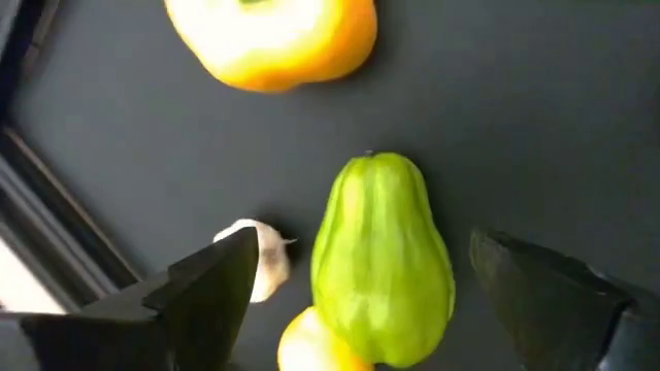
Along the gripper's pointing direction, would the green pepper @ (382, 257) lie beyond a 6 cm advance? no
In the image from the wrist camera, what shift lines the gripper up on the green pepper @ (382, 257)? right: 1.1 cm, then down: 2.2 cm
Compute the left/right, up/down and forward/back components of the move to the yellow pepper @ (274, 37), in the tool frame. left: 3.0 cm, then up: 6.5 cm, then forward: 2.5 cm
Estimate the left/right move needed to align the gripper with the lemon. left: 2.3 cm
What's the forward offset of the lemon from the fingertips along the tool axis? 4.6 cm
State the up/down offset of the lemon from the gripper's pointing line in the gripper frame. down: 8.8 cm
